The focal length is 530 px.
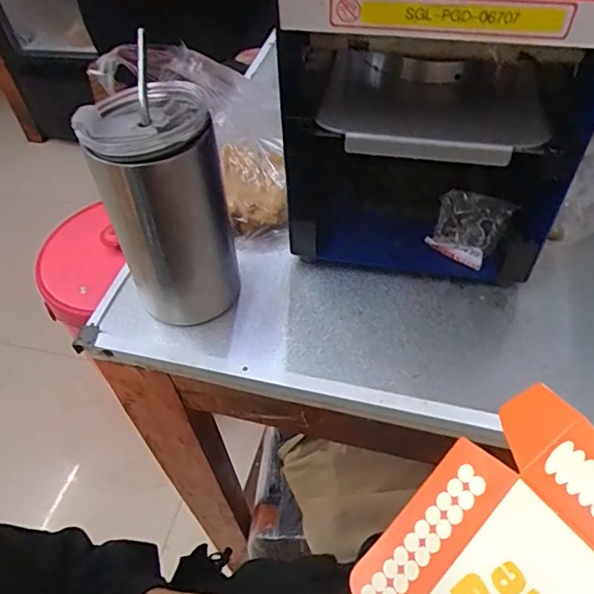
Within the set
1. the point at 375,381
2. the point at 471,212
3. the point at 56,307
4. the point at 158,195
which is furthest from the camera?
the point at 56,307

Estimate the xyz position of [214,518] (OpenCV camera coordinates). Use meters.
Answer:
(-0.118, 0.317, 0.762)

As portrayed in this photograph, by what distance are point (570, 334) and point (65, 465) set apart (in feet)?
5.007

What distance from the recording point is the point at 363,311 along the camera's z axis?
45.0cm

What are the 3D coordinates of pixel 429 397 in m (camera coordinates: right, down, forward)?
(0.097, 0.073, 0.390)

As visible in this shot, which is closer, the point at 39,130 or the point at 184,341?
the point at 184,341

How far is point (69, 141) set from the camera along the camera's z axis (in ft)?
7.976

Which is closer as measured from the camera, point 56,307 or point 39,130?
point 56,307

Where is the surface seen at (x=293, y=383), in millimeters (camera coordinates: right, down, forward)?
(-3, 66, 403)

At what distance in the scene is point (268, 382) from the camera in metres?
0.407

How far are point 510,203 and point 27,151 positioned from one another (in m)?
2.583

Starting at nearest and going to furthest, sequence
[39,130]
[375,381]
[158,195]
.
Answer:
1. [158,195]
2. [375,381]
3. [39,130]

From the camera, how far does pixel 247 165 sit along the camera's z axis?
20.73 inches

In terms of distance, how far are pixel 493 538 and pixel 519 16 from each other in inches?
10.51

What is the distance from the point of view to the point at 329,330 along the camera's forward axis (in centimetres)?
43.9

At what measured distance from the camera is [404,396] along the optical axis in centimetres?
39.0

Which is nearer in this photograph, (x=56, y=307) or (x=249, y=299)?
(x=249, y=299)

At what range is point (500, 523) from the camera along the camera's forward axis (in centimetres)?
22.3

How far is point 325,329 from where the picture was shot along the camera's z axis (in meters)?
0.440

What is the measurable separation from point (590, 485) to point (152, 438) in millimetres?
462

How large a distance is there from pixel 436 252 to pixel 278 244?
14.3cm

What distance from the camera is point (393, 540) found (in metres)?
0.259
